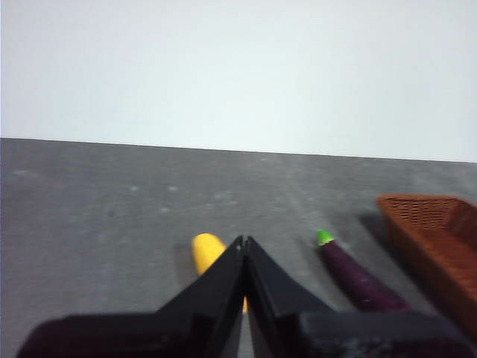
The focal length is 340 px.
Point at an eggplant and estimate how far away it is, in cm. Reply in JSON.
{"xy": [357, 275], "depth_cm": 42.1}
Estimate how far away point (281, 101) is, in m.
0.759
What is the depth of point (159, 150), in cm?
72.3
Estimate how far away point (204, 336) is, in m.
0.065
